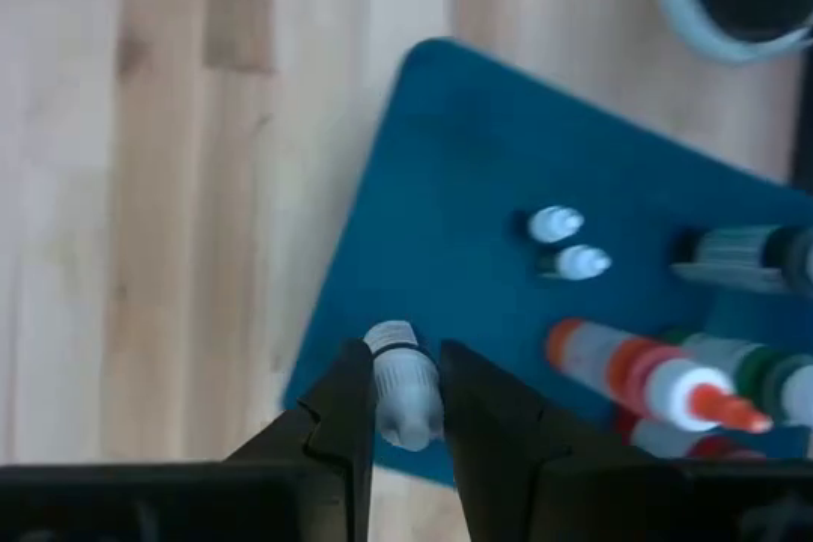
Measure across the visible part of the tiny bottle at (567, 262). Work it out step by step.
Actual span ≈ 4.0 cm
Opposite edges: (539, 262), (610, 262)
Apparent span = 610 - 539 = 71 px
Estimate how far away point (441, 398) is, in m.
0.098
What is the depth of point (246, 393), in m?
0.273
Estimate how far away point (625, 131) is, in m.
0.278
